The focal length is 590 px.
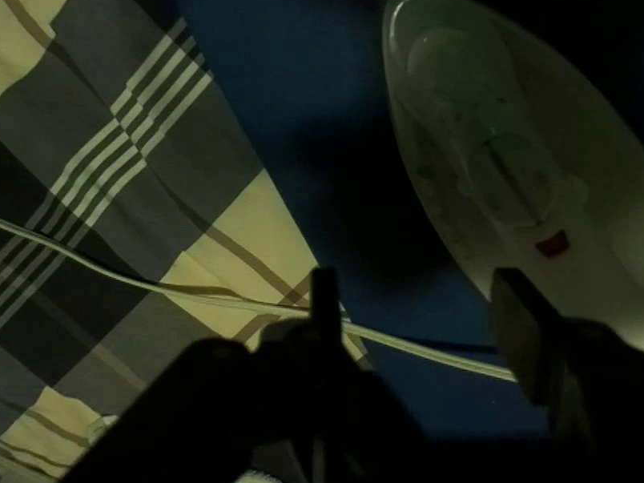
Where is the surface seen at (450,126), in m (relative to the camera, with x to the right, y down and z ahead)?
(0.051, -0.045, 0.232)

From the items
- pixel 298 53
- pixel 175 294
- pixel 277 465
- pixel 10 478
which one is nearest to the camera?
pixel 298 53

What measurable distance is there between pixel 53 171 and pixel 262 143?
0.153 metres

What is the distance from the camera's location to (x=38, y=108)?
0.386m

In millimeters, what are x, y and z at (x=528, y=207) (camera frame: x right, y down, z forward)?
(74, -12, 213)

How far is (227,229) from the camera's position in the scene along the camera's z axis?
0.401m

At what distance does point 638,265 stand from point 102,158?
12.93 inches

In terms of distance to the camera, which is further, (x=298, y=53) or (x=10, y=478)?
(x=10, y=478)

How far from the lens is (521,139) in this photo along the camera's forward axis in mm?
218

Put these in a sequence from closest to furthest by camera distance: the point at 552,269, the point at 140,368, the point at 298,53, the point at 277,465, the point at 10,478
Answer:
the point at 552,269
the point at 298,53
the point at 140,368
the point at 277,465
the point at 10,478

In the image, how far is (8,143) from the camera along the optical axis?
399 mm

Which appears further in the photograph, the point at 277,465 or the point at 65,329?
the point at 277,465

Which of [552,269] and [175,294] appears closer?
[552,269]

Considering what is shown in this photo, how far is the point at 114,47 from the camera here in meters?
0.360

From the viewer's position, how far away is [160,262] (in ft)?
1.379

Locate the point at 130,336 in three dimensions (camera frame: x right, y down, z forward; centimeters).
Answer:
(-14.7, 7.3, 45.0)

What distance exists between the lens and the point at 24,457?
0.555m

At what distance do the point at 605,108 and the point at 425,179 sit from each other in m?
0.091

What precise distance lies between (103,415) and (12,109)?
0.862 feet

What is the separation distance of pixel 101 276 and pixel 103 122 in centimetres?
11.7

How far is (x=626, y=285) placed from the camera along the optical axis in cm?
22.9

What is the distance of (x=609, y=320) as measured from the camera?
229 millimetres

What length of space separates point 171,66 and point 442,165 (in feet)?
0.591
